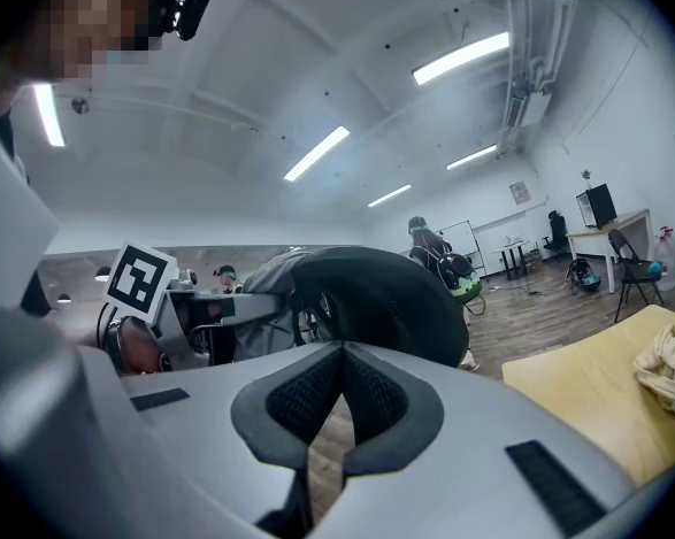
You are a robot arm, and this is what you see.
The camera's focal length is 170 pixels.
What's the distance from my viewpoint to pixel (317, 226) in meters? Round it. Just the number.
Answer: 5.1
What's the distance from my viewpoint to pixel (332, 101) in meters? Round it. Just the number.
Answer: 2.0
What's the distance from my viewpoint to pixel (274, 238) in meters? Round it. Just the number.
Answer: 4.1
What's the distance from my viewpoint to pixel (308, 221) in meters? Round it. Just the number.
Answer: 4.9
